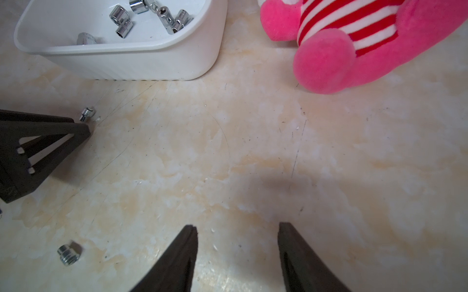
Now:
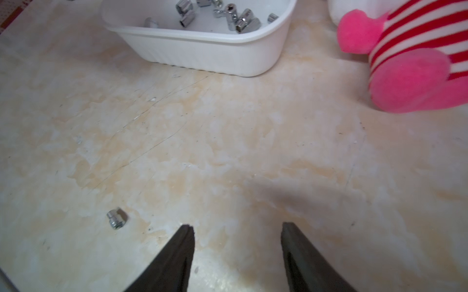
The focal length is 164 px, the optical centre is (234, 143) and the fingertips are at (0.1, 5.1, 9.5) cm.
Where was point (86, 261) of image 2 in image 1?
out of view
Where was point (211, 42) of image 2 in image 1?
[139, 52]
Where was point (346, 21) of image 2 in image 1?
[264, 10]
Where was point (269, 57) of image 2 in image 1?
[205, 56]
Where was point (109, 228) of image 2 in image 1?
[62, 264]
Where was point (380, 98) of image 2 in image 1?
[302, 83]
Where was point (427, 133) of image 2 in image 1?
[360, 108]
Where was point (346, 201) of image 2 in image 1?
[294, 188]
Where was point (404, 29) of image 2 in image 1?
[315, 12]
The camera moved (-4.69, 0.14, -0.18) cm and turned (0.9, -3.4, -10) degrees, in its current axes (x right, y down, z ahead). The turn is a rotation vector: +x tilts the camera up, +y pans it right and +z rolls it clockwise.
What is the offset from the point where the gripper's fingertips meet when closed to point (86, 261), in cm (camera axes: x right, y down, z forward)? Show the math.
Same point in image 1: out of view, so can't triangulate
Estimated depth ≈ 17.5 cm
Right of the camera ≈ -15.9 cm
Down from the camera ≈ 11.8 cm
Offset = (right, down, depth) − fingertips = (-15.9, 11.8, 17.5) − (0.1, 5.1, 9.5) = (-16.0, 6.7, 8.0) cm
Would the fingertips close on that exact spot? no
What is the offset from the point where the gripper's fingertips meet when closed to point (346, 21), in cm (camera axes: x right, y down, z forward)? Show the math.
Same point in image 1: (264, 10)
Lens distortion: small
Corrected for the turn = (264, 10) rotated by (-0.9, 3.4, 10) degrees = (296, 20)
Parallax in x = 296 − 346 = -50 px
Pixels from centre = 296 − 234 = 62 px
Depth = (focal length × move right − pixels from centre × move ahead) / parallax = (164 × (-4.69) − 62 × (-0.18)) / (-50) = (-769.16 − (-11.16)) / (-50) = -758 / (-50) = 15.2 cm
Right of the camera ≈ 10.4 cm
Down from the camera ≈ -10.7 cm
Offset = (right, down, depth) − fingertips = (10.4, -10.7, 15.2) − (0.1, 5.1, 9.5) = (10.3, -15.8, 5.7) cm
Would the fingertips close on that exact spot? no
